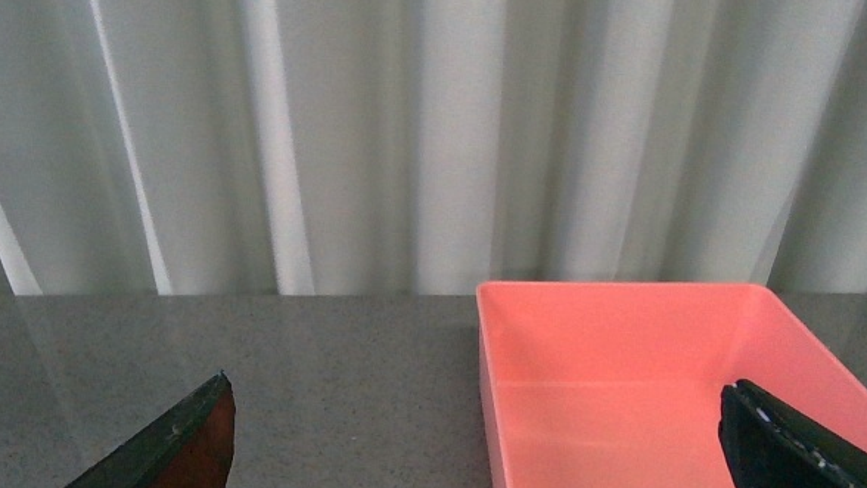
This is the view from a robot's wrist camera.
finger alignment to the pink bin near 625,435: 6.4 in to the right, 11.6 in down
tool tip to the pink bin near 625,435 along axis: 10.7 in
